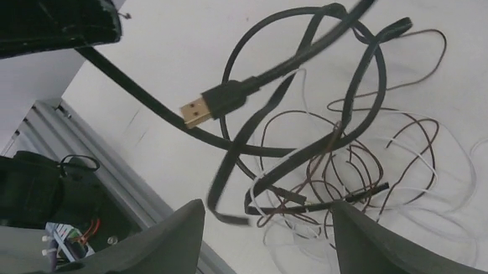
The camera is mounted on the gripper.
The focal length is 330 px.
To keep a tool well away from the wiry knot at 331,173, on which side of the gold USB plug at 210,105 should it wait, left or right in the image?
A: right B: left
B: left

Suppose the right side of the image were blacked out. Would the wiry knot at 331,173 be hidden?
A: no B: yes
B: yes

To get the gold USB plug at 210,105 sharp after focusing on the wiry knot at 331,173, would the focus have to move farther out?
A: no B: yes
A: no

